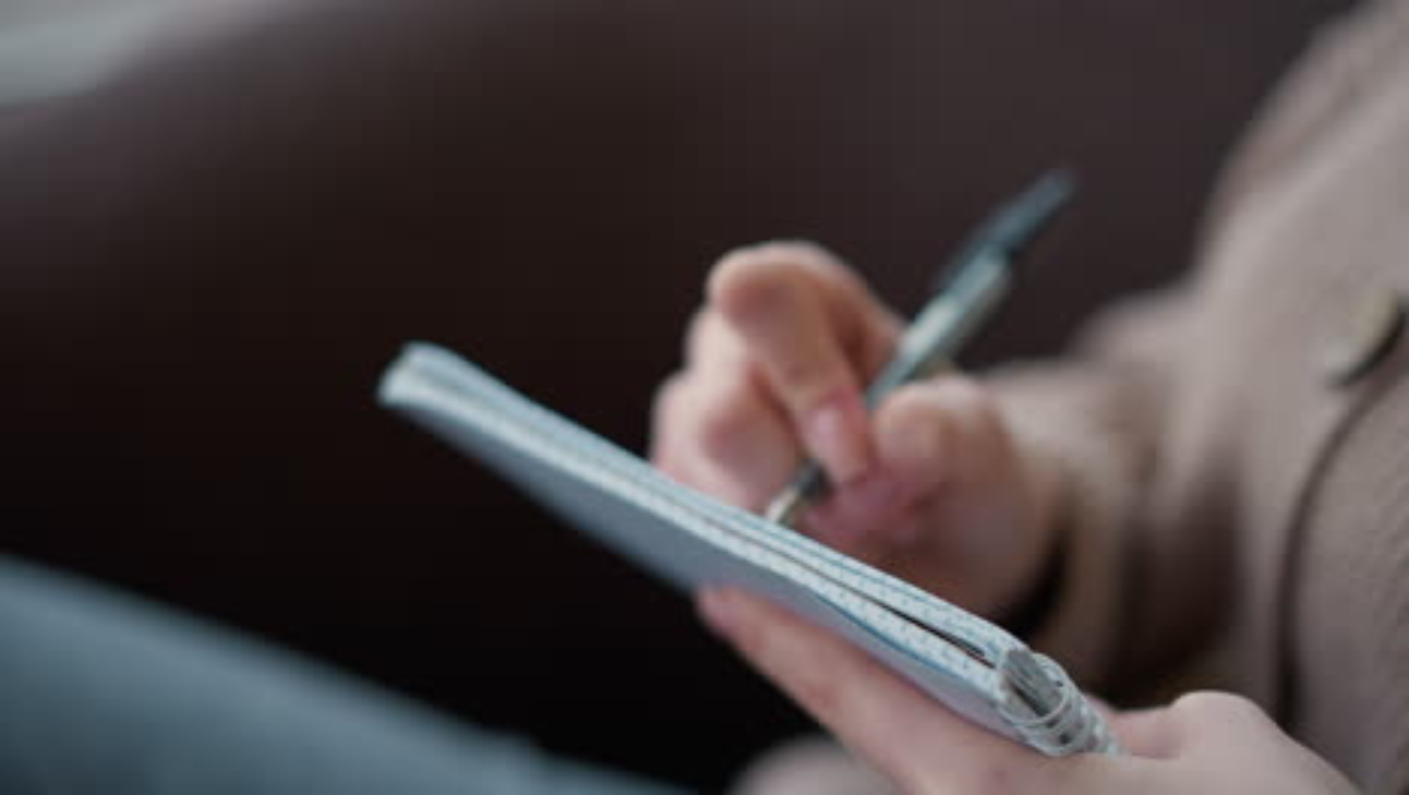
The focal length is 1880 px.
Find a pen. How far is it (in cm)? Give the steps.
Pixel: (949, 311)
Opposite edges: (778, 522), (1064, 170)
Size in the image = √((1064 - 778)² + (522 - 170)²) = 454 px
Physical size ≈ 12.8 cm
Depth = focal length × physical size / size in the image = 1880 × 12.8 / 454 = 53.0 cm
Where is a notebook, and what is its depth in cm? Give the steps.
Pixel: (742, 555)
Opposite edges: (386, 374), (1109, 742)
Size in the image = √((1109 - 386)² + (742 - 374)²) = 811 px
Physical size ≈ 17.0 cm
Depth = focal length × physical size / size in the image = 1880 × 17.0 / 811 = 39.4 cm
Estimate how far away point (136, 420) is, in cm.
69.8
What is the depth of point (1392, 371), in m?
0.46
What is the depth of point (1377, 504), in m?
0.44
